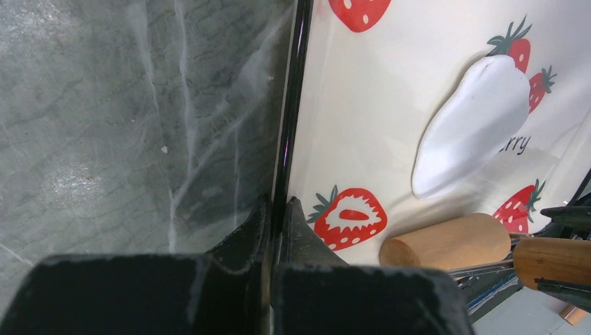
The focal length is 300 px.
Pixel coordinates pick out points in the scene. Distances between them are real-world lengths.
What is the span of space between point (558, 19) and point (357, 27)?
158 millimetres

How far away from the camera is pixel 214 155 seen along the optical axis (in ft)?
0.431

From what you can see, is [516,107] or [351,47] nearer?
[351,47]

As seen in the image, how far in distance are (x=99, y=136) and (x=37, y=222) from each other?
0.136 feet

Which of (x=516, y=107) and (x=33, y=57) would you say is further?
(x=516, y=107)

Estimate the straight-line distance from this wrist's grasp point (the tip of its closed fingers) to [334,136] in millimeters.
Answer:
43

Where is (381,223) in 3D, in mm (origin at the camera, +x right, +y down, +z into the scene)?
(59, 37, 203)

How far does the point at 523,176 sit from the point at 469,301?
17.4 centimetres

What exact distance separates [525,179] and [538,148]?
0.031m

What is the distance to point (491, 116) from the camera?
198mm

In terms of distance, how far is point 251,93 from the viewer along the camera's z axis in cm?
12.6

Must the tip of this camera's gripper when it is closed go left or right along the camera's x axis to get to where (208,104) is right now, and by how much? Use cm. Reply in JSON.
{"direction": "left", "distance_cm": 2.8}

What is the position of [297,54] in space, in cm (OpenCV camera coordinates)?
(0.1, -4.5, 11.9)

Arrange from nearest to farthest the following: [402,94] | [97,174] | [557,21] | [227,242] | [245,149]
[227,242] → [97,174] → [245,149] → [402,94] → [557,21]

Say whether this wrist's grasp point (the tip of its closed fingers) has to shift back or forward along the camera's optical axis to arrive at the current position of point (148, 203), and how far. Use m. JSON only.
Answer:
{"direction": "back", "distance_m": 0.022}

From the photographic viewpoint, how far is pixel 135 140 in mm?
114

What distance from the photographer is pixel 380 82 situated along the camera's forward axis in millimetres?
149

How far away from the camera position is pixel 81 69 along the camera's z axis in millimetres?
97

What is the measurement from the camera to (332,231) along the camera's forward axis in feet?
0.600

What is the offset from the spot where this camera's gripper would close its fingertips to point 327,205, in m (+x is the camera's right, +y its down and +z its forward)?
(0.025, 0.003, 0.022)

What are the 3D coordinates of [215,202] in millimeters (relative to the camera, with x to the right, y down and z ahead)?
(-38, 15, 142)

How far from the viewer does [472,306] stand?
0.364 meters

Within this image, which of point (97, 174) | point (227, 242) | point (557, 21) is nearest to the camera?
point (227, 242)

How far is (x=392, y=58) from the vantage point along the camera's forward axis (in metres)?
0.146

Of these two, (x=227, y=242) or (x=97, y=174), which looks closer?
(x=227, y=242)

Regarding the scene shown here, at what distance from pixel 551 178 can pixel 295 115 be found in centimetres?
31.0

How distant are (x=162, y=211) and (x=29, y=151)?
0.167 ft
